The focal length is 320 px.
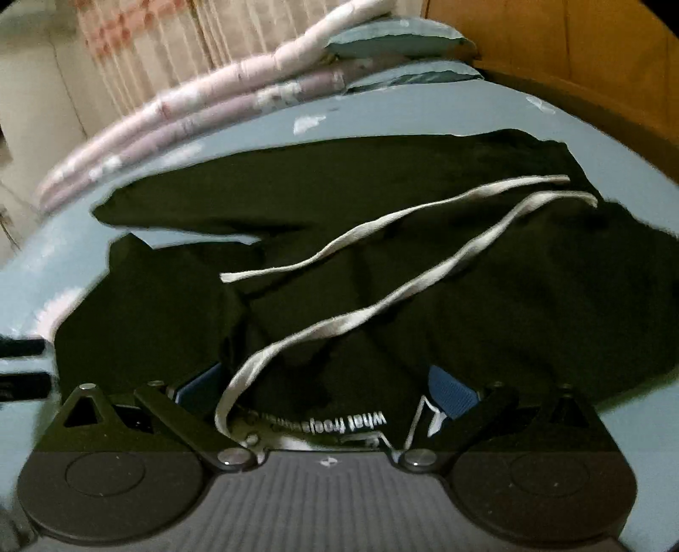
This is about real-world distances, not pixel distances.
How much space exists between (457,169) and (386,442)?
238 millimetres

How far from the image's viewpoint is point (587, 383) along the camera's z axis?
0.103m

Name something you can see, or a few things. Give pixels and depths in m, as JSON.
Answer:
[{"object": "curtain", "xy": [140, 55], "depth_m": 1.613}, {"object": "garment", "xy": [467, 276], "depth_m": 0.163}]

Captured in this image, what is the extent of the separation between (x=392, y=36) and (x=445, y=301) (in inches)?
35.13

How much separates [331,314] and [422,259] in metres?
0.064

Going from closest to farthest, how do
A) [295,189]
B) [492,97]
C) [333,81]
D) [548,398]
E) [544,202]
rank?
[548,398], [544,202], [295,189], [492,97], [333,81]

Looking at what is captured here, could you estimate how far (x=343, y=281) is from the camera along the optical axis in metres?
0.192

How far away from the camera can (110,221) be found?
0.486 m

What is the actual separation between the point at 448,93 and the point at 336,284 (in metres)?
0.660

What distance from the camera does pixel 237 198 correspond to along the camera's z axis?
359 millimetres

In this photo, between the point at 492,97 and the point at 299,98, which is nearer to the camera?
the point at 492,97

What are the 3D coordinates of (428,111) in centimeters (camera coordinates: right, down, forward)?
(17.9, -32.9, 48.5)

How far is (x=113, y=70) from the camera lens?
5.400ft

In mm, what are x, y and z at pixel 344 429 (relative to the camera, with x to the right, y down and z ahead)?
(6, 56, 122)

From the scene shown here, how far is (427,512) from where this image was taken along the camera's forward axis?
0.042 m

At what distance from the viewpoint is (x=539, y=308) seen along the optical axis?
0.132 metres

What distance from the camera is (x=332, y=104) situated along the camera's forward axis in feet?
2.290

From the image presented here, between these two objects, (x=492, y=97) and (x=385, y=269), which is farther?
(x=492, y=97)
